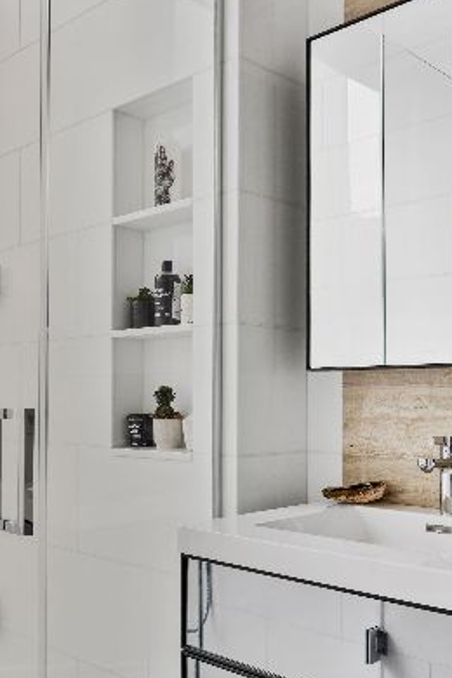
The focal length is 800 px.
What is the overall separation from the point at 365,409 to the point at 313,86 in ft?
2.53

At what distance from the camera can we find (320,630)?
133 cm

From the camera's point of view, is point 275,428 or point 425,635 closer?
point 425,635

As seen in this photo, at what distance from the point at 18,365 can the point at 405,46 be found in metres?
1.09

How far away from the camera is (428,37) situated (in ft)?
5.74

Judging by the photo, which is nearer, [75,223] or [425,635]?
[425,635]

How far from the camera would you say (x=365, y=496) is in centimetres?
180

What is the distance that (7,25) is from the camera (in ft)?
6.17

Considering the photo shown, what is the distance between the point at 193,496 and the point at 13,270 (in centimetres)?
66

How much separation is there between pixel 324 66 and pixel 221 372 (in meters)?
0.75

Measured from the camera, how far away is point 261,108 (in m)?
1.95

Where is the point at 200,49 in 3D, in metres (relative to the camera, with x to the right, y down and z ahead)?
(-0.06, -0.67, 1.92)

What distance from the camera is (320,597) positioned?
134 cm

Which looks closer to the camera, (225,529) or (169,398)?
(225,529)

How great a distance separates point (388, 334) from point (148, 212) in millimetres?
598

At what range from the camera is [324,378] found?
6.55 ft

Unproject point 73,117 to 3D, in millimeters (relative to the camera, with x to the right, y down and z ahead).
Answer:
(-318, -459, 1691)

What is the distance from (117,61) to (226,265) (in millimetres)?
502

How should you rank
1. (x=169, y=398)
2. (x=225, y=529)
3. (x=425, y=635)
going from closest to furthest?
(x=425, y=635) < (x=225, y=529) < (x=169, y=398)

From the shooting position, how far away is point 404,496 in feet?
5.96

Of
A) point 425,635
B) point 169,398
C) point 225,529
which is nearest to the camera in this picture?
point 425,635

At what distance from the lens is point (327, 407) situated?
6.50 ft

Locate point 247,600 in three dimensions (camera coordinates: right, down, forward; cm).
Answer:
(4, 48, 144)
